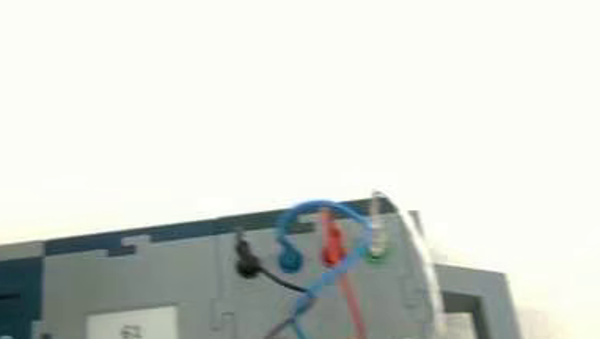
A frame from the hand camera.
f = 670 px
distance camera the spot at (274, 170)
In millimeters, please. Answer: Looks like 480 mm.
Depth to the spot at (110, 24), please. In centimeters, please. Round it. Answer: Roughly 55 cm.
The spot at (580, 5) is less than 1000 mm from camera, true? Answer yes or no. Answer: Yes
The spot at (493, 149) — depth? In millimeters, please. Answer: I'd estimate 483 mm.
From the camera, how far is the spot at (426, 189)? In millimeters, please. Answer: That's 469 mm.
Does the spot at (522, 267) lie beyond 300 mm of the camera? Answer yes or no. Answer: Yes
